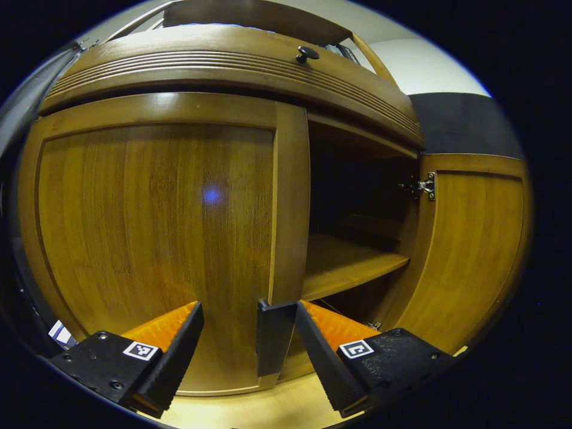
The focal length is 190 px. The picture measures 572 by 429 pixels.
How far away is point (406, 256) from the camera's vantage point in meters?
0.31

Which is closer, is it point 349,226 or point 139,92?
point 139,92

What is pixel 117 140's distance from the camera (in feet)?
0.26

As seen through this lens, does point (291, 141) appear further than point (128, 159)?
Yes

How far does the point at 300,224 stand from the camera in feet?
0.52

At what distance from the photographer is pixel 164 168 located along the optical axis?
102mm

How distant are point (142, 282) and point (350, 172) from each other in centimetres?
46.0

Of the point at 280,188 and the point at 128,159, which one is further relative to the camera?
the point at 280,188

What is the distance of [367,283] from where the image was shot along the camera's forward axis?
402 mm

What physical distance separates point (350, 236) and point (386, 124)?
0.31 metres

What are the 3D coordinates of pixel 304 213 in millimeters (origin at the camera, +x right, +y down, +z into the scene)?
(15, -1, 158)

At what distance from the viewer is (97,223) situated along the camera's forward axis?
0.08m

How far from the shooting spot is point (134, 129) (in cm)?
8.5

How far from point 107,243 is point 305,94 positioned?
0.21 meters

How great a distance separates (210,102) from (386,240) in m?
0.39

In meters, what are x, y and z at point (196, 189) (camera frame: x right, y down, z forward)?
(-0.058, -0.019, 0.115)

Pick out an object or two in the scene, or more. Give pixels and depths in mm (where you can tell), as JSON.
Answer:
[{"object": "dark vertical handle", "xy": [272, 336], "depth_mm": 153}, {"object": "metal hinge", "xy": [425, 186]}, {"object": "dark round knob", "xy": [307, 53]}]

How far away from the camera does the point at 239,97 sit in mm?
115
